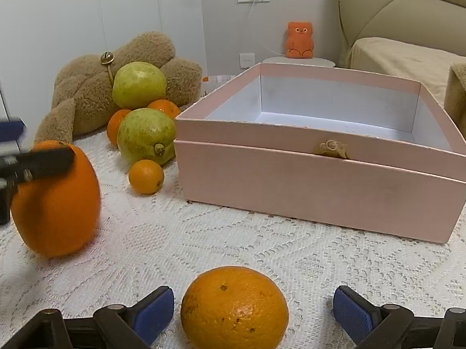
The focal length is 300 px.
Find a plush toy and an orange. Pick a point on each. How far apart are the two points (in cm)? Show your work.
Plush toy: at (83, 106), depth: about 31.2 cm
Orange: at (234, 311), depth: about 11.3 cm
Gap in the image plane: about 26.8 cm
Depth gap = 31.2 - 11.3 = 19.9 cm
Straight-line distance = sqrt(gap in the image plane^2 + depth gap^2) = sqrt(26.8^2 + 19.9^2) = 33.4 cm
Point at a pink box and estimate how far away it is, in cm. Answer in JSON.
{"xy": [245, 144], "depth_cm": 18.4}
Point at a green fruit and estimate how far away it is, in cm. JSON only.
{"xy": [139, 83], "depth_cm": 28.3}
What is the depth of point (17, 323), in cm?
13.9
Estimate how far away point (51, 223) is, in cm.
15.4
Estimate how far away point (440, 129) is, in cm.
21.0
